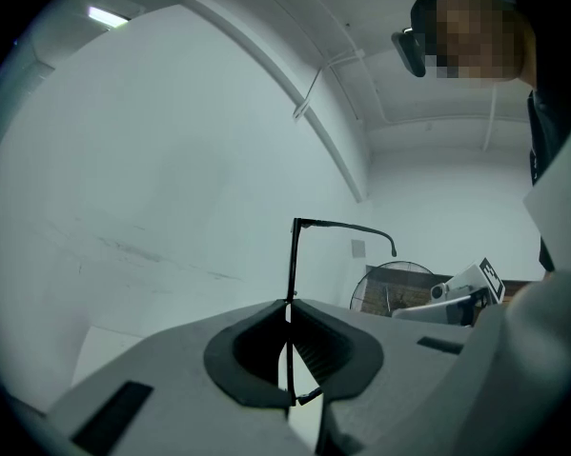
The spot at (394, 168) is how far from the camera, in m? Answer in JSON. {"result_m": 1.710}
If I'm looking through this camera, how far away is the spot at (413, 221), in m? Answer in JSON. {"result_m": 1.332}
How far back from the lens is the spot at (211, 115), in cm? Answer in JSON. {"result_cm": 44.6}
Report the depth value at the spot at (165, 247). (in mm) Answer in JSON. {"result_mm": 382}
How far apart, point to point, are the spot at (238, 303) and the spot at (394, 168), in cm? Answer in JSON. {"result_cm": 242.2}
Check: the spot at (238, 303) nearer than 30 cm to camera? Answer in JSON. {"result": false}
